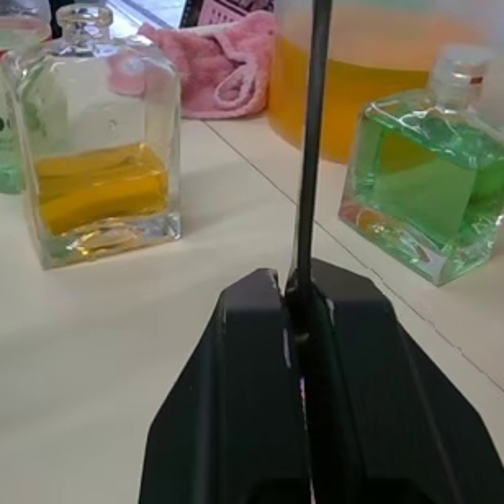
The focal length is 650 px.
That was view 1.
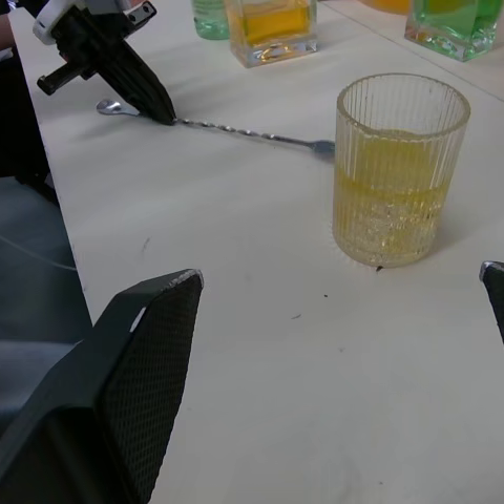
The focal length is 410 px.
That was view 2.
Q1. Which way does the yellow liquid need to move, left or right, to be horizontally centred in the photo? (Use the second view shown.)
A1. left

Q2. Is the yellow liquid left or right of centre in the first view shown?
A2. left

